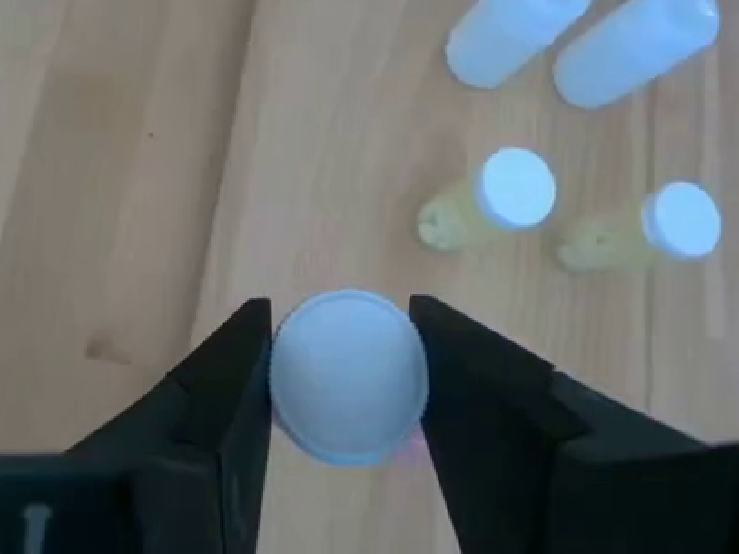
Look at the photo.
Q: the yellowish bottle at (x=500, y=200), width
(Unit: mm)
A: Around 23 mm.
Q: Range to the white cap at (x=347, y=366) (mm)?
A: Around 94 mm.
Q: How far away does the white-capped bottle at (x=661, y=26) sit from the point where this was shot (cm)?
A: Around 22.5 cm.
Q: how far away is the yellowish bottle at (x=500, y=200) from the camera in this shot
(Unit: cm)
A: Around 19.0 cm.
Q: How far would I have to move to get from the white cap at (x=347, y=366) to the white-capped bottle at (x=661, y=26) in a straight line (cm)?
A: Around 21.1 cm.
